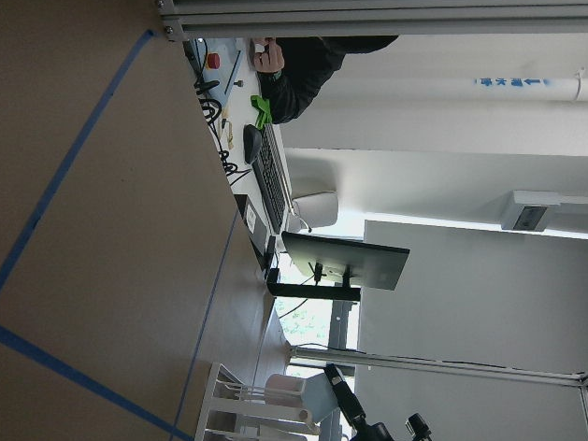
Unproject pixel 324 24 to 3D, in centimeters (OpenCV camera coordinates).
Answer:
(3.4, -21.7, 48.1)

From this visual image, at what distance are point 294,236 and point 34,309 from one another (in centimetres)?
77.5

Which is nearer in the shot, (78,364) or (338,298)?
(78,364)

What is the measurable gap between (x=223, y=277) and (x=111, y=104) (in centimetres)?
42.0

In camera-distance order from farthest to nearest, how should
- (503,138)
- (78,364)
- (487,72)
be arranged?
(487,72), (503,138), (78,364)

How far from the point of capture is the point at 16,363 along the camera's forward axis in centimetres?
32.9

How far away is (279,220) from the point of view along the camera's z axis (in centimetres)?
157.1

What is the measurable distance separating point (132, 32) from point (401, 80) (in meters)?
2.211

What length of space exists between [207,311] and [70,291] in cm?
34.5

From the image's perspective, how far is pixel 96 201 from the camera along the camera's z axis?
1.360ft

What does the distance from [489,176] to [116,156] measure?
93.28 inches

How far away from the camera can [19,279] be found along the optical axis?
328 mm

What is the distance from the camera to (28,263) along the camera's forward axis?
0.336m

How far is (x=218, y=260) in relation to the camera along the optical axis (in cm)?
75.1

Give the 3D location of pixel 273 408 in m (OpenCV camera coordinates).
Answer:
(-0.033, 0.303, 0.698)

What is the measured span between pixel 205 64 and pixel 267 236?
29.14 inches

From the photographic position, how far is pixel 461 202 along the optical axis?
8.750ft

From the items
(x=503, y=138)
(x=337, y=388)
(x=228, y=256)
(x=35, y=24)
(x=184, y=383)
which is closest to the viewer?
(x=35, y=24)

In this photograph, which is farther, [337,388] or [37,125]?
[337,388]

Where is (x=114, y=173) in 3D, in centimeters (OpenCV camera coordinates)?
(-18.2, -4.8, 44.1)

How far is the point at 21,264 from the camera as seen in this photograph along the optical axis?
330 millimetres

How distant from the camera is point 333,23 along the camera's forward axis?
47.9 centimetres
